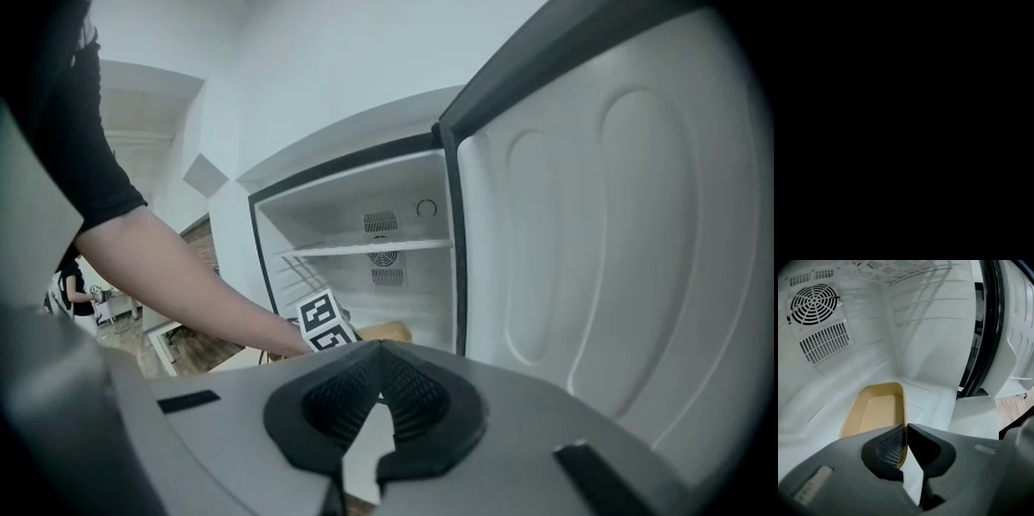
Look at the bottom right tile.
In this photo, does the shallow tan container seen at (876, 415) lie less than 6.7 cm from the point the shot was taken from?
No
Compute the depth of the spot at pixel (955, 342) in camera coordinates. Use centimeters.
13
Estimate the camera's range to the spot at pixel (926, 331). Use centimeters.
15
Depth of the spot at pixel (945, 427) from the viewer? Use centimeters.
14
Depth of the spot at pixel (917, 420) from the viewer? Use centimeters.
15
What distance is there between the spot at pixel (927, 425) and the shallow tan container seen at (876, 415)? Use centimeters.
11
